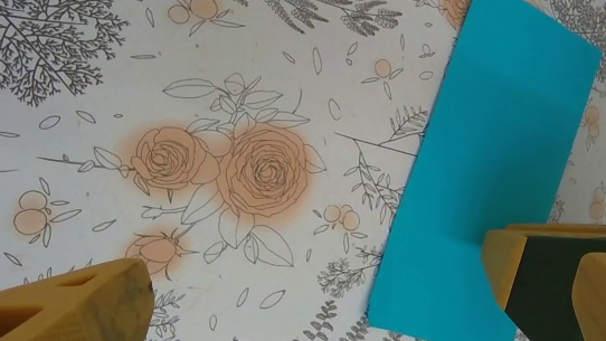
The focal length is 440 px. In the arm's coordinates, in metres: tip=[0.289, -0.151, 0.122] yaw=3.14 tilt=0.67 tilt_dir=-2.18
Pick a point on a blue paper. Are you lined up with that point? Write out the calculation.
Blue paper: at (493, 155)
Spot straight below the gripper: (257, 215)
Offset right in the picture ≈ 0.132 m
Offset up in the picture ≈ 0.025 m
Picture right, in the arm's axes = (cos(yaw), sin(yaw)) = (cos(3.14), sin(3.14)) = (-1.000, 0.002)
Picture up, in the arm's axes = (-sin(yaw), cos(yaw)) = (-0.002, -1.000)
Move = offset right · picture right + offset up · picture up = 0.132 · (-1.000, 0.002) + 0.025 · (-0.002, -1.000) = (-0.132, -0.025) m
New position = tip + move = (0.289, -0.151) + (-0.132, -0.025) = (0.157, -0.176) m
Distance to move = √((-0.132)² + (-0.025)²) = 0.134 m
Lined up (within 0.02 m)? 0.134 ≥ 0.02, so no
